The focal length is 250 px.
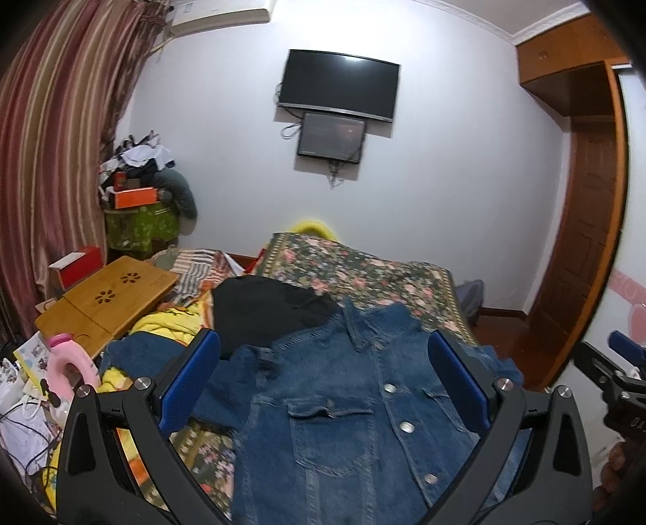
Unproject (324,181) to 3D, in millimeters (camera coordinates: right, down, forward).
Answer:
(5, -506, 1539)

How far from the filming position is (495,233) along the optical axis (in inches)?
62.93

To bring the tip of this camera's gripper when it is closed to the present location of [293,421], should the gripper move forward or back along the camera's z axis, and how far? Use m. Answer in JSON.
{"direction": "forward", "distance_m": 0.181}

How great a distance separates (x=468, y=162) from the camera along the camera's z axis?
143.3 cm

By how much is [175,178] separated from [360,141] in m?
1.198

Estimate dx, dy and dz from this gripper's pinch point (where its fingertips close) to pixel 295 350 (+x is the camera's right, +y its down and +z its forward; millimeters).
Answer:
(-54, 139, 324)

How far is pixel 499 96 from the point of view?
1.211 meters

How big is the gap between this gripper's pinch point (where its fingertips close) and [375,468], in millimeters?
258

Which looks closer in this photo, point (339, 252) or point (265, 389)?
point (265, 389)

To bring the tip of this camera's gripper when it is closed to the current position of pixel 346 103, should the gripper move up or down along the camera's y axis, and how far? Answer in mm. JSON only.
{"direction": "up", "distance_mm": 991}

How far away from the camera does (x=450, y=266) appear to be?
1712mm

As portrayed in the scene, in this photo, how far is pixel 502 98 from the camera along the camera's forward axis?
1213 mm

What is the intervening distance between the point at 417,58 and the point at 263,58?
1.051m

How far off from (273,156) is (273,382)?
1.428 m

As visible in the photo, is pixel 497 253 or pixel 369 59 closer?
pixel 369 59

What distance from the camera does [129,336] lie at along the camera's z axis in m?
0.391

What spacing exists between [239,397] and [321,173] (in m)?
1.417

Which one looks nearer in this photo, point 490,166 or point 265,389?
point 265,389

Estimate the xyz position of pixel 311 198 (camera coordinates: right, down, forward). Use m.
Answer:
(-0.076, -0.404, 1.583)

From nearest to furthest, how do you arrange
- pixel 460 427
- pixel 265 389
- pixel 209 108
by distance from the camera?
1. pixel 460 427
2. pixel 265 389
3. pixel 209 108

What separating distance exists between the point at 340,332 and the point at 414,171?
1357 millimetres

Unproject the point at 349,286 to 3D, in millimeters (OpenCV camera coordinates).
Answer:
(85, 85, 802)

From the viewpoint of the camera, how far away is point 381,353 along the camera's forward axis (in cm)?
46.0

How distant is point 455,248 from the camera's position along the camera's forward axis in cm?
166.0

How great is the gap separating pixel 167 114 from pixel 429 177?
1.970 metres

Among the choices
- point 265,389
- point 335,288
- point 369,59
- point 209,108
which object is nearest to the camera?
point 265,389

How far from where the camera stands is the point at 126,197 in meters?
1.063
